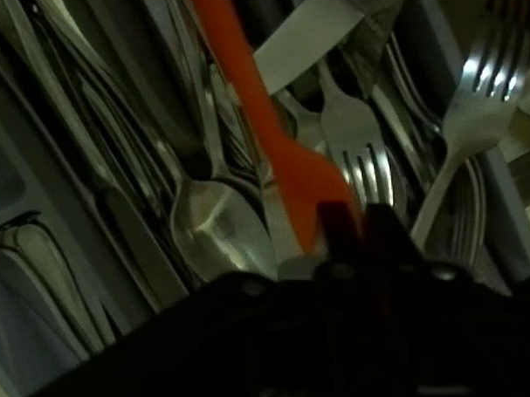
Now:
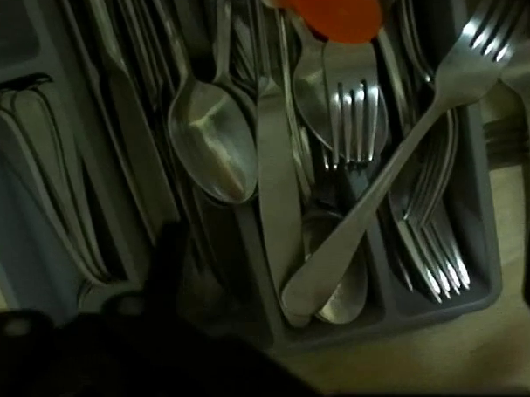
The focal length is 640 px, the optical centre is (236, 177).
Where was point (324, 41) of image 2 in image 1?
[318, 112]
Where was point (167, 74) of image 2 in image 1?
[162, 181]
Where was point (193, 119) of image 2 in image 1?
[197, 224]
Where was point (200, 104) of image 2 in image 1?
[201, 207]
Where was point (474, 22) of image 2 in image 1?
[473, 61]
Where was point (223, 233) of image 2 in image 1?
hidden
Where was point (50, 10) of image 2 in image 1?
[29, 143]
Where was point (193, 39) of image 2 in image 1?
[178, 139]
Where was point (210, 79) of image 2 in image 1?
[208, 176]
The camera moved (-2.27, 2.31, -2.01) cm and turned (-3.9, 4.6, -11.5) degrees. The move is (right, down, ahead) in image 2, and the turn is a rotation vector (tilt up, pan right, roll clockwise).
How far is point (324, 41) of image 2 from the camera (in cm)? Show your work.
Same point in image 1: (318, 112)
Lens distortion: small
Corrected for the turn = (318, 112) rotated by (3.9, -4.6, 11.5) degrees = (283, 81)
Shift in x = 283 - 324 = -41 px
Pixels from centre = 283 - 236 = 47 px
Depth = (focal length * move right - pixels from centre * move ahead) / shift = (640 * (-2.27) - 47 * (-2.01)) / (-41) = (-1452.8 - (-94.47)) / (-41) = -1358.33 / (-41) = 33.1 cm
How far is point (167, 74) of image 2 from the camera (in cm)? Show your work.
Same point in image 1: (162, 181)
Lens distortion: small
Corrected for the turn = (162, 181) rotated by (3.9, -4.6, 11.5) degrees = (114, 117)
Shift in x = 114 - 167 = -53 px
Pixels from centre = 114 - 236 = -122 px
Depth = (focal length * move right - pixels from centre * move ahead) / shift = (640 * (-2.27) - (-122) * (-2.01)) / (-53) = (-1452.8 - 245.22) / (-53) = -1698.02 / (-53) = 32.0 cm
